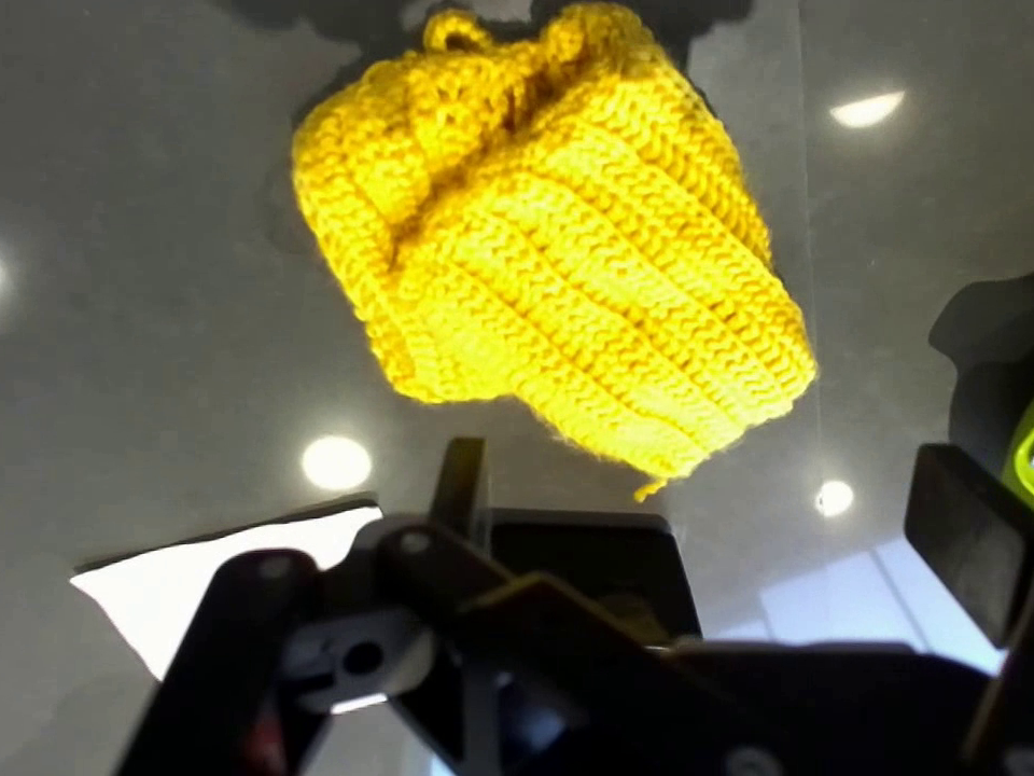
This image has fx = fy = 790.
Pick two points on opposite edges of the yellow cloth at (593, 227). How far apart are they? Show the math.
True size ≈ 15.6 cm
Opposite edges: (370, 343), (737, 154)
Size in the image = √((737 - 370)² + (343 - 154)²) = 413 px
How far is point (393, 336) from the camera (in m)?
0.31
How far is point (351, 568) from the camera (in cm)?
11.6
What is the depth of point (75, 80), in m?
0.28
